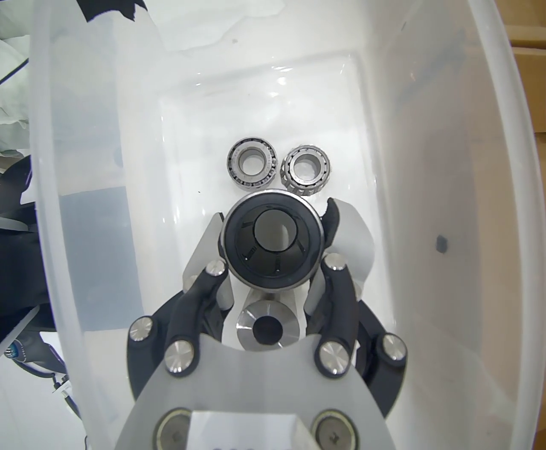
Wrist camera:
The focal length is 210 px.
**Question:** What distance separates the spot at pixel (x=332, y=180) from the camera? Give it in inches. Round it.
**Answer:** Approximately 6 inches.

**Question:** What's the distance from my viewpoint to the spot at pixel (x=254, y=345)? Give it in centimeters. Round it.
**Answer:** About 12 centimeters from the camera.

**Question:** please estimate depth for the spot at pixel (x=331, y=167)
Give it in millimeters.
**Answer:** The spot at pixel (x=331, y=167) sits about 151 millimeters away.

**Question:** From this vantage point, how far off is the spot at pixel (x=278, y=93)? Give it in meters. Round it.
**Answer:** Around 0.16 meters.

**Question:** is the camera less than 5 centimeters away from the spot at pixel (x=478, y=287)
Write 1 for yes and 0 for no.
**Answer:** 0

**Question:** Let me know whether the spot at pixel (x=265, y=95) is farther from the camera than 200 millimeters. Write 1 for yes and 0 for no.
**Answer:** 0

